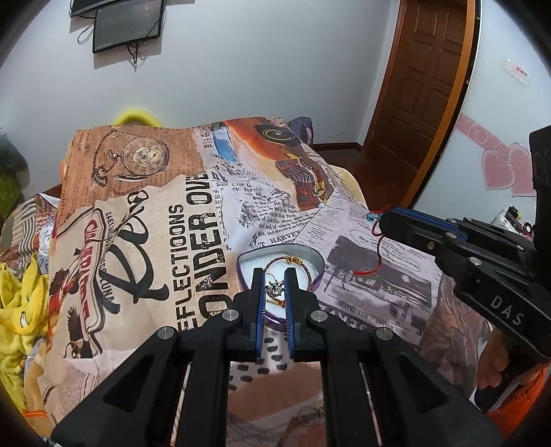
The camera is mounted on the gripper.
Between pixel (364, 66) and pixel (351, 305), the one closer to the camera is pixel (351, 305).
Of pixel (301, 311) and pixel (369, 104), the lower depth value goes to pixel (301, 311).
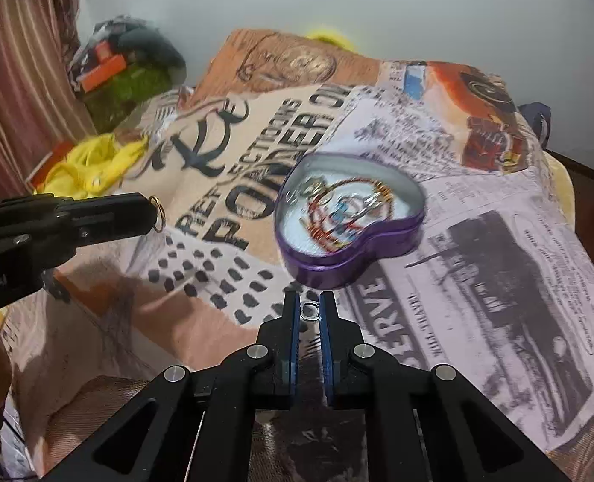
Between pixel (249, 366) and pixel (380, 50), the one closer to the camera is pixel (249, 366).
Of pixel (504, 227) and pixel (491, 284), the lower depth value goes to pixel (491, 284).
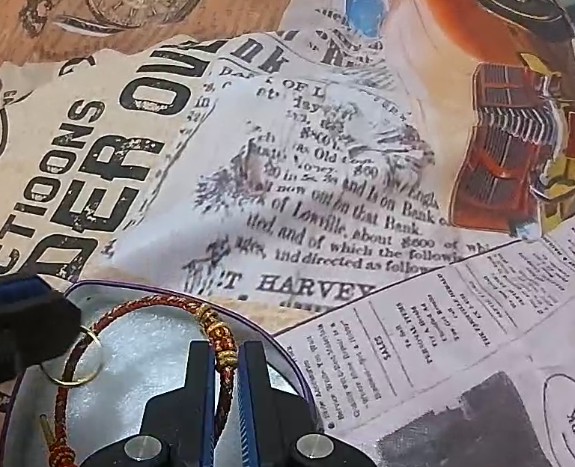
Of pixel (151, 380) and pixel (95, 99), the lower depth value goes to pixel (151, 380).
